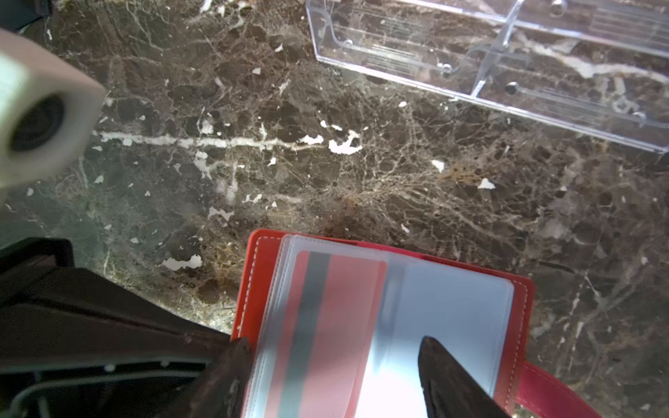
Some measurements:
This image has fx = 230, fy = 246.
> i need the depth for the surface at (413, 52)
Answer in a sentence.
It's 14.3cm away.
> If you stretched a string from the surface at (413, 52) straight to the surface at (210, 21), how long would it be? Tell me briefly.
Looks like 14.3cm.
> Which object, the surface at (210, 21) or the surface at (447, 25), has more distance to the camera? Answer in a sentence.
I think the surface at (210, 21).
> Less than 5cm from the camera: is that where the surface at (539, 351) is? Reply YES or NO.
NO.
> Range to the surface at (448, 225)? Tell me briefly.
13.7cm from the camera.
